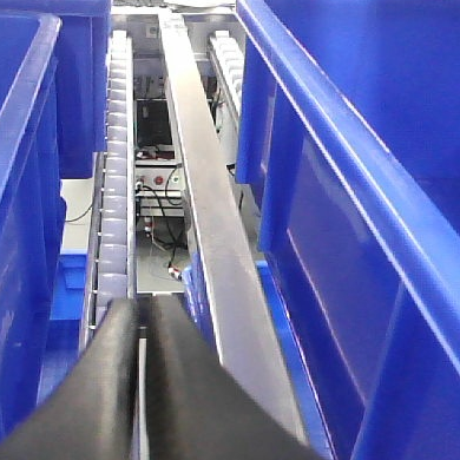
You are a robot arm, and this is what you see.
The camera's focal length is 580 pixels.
The photo places the big blue bin located at (427, 310) at a depth of 6.8 inches.
With respect to the gripper tips, the lateral displacement of the big blue bin located at (427, 310) is 3.3 inches right.
